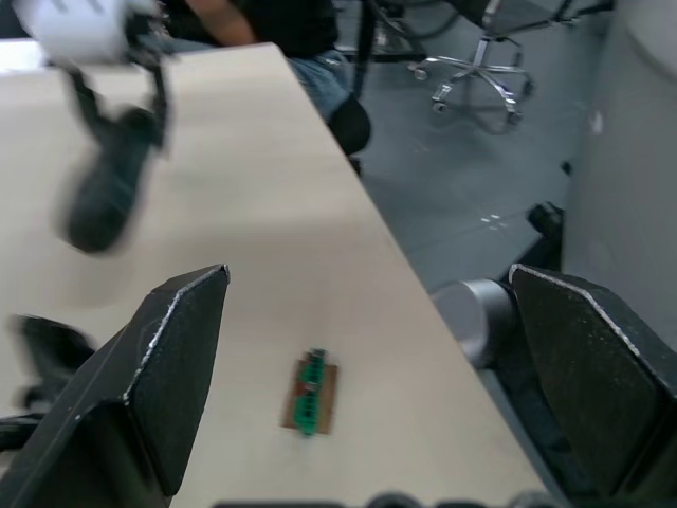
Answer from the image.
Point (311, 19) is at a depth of 91.3 cm.
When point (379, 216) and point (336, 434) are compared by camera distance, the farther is point (379, 216).
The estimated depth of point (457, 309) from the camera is 34.1 cm.
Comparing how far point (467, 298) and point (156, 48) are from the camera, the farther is point (467, 298).
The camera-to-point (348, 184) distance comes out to 36.3 cm.
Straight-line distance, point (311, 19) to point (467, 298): 81.5 cm.
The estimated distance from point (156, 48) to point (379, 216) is 19.8 cm.
